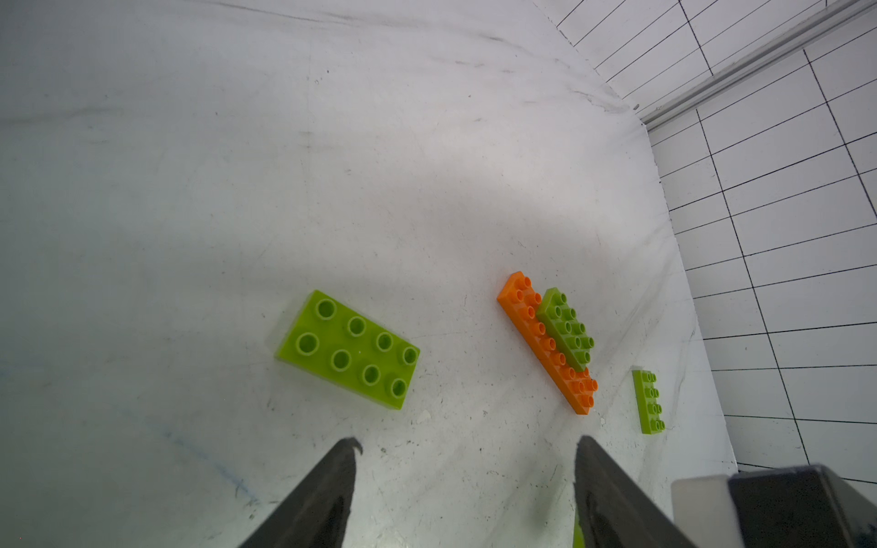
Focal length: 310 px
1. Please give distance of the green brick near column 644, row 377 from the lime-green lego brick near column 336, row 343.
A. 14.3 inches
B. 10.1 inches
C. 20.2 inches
A
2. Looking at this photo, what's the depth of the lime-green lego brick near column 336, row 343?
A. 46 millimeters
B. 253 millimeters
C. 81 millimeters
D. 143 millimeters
D
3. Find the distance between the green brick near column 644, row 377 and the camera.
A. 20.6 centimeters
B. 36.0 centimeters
B
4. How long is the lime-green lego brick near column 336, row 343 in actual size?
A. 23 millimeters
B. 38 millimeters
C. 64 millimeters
C
